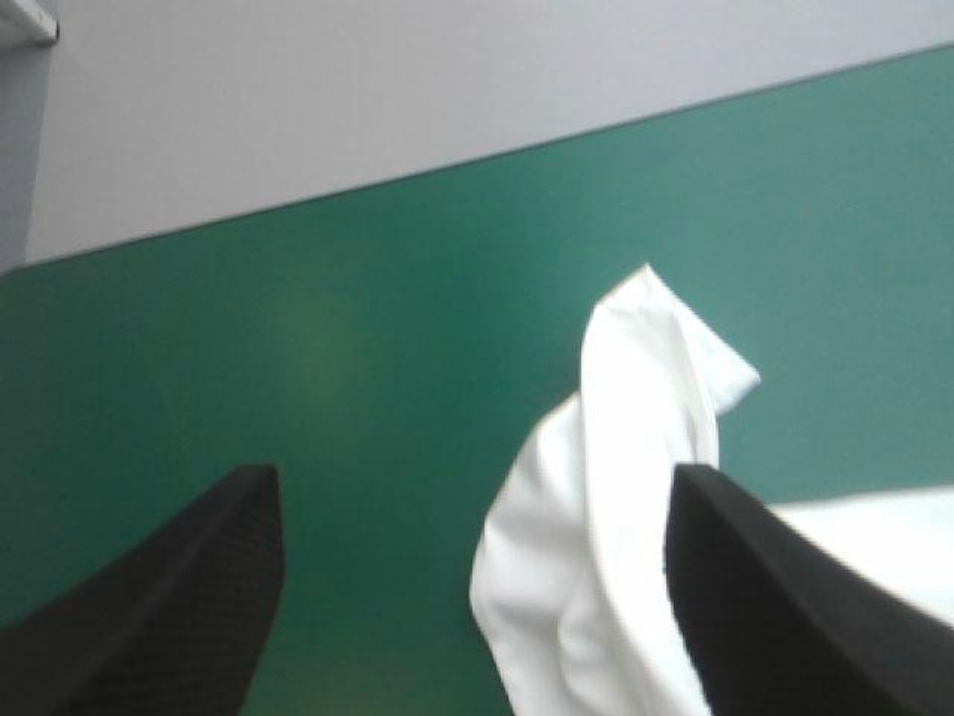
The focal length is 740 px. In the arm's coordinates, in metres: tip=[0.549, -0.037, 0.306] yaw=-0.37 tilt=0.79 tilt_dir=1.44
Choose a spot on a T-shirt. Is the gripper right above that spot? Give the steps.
T-shirt: at (643, 419)
Going straight down, the gripper lands at: (595, 581)
Error right in the image ≈ 0.027 m
Error up in the image ≈ 0.069 m
Image right, in the arm's axes = (cos(yaw), sin(yaw)) = (cos(-0.37), sin(-0.37)) = (0.932, -0.362)
Image up, in the arm's axes = (-sin(yaw), cos(yaw)) = (0.362, 0.932)
Move = error right * image right + error up * image up = 0.027 * (0.932, -0.362) + 0.069 * (0.362, 0.932) = (0.050, 0.055) m
New position = tip + move = (0.549, -0.037) + (0.050, 0.055) = (0.599, 0.018) m
Distance to move = sqrt(0.050^2 + 0.055^2) = 0.074 m
Lined up (within 0.02 m)? 0.074 >= 0.02, so no
